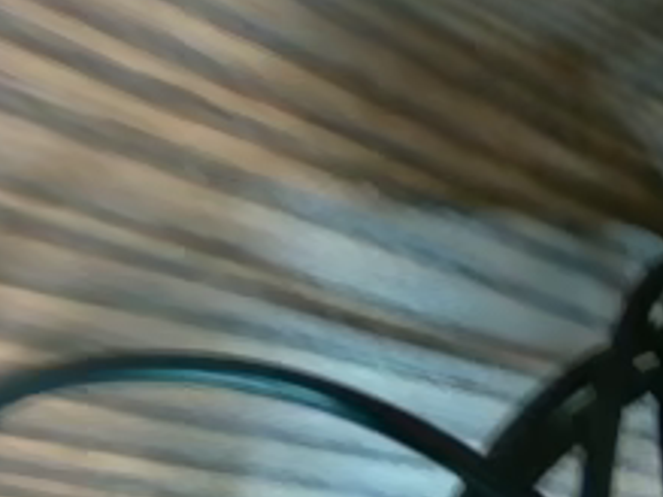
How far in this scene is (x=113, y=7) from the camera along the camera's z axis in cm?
9.9

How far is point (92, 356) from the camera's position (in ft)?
0.414

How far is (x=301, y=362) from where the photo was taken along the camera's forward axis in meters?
0.133

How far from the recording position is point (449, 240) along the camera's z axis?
0.125 meters

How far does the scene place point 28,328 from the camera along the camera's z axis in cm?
12.2

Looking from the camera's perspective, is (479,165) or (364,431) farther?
(364,431)

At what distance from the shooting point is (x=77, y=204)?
112mm

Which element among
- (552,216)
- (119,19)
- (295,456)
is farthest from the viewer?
(295,456)

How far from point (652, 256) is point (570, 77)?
3.4 centimetres

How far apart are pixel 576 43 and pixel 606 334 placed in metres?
0.049

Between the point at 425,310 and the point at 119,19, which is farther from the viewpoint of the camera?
the point at 425,310

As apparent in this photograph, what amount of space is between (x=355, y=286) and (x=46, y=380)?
0.040 m

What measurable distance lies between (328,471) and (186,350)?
0.034 m

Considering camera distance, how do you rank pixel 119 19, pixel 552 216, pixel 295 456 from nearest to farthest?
pixel 119 19, pixel 552 216, pixel 295 456

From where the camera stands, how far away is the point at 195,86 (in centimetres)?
10.6

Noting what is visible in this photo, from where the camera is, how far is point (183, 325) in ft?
0.412

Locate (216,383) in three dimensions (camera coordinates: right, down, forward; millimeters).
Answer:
(-15, 18, 132)

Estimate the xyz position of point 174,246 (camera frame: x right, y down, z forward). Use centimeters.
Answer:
(-1.8, 0.0, 11.8)

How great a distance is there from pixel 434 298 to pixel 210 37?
4.6cm

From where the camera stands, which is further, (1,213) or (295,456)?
(295,456)

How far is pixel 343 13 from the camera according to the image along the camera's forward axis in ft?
0.339

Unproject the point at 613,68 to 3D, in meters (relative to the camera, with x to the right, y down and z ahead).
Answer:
(0.033, -0.021, 0.113)
